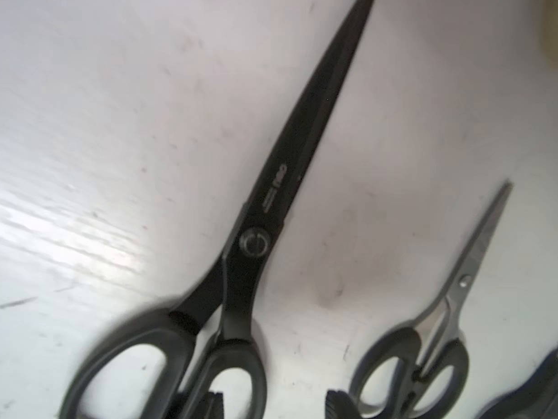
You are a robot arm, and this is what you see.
1. How much do the fingers need to go left or right to get in line with the large black scissors located at 274,189? I need it in millimeters. A rough figure will do. Tell me briefly.
1 mm to the right, more or less.
2. What's the approach-axis offset to the large black scissors located at 274,189 from the fingertips? I need it in millimeters. A rough figure will do. Tell me briefly.
Something like 26 mm.
3. To point my fingers straight at the large black scissors located at 274,189, up or down in my image? Answer in a sentence.
The answer is up.
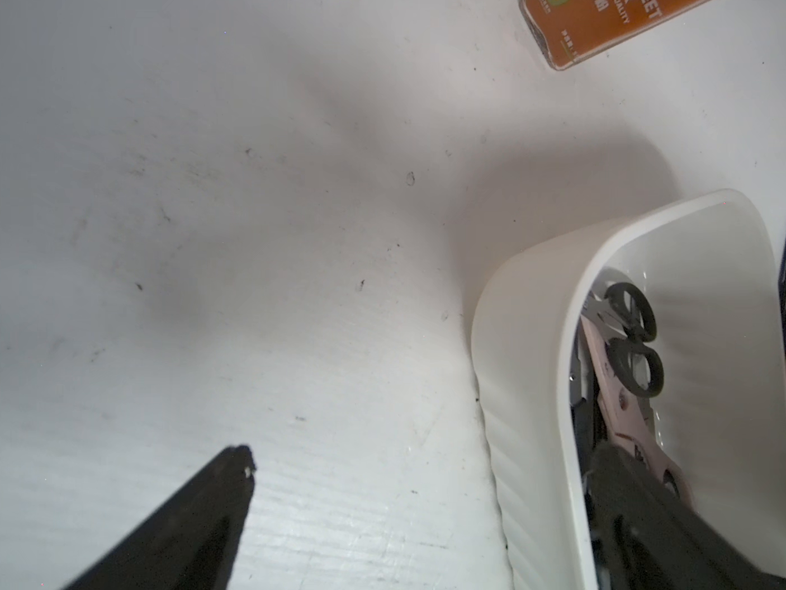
4. How much do the fingers need to go left or right to get in line with the pinkish-beige scissors located at 616,391? I need it in millimeters. A rough figure will do. Tell me briefly.
95 mm to the right, more or less.
5. What's the approach-axis offset to the pinkish-beige scissors located at 616,391 from the fingertips? I need it in millimeters. A rough figure will do. Tell me briefly.
Something like 74 mm.
